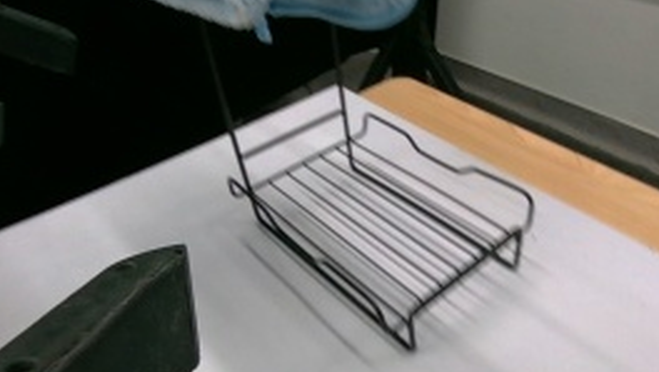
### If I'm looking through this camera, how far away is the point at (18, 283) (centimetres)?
45.8 centimeters

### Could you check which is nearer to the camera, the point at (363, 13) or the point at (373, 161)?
The point at (363, 13)

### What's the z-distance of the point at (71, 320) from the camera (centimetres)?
7.2 centimeters

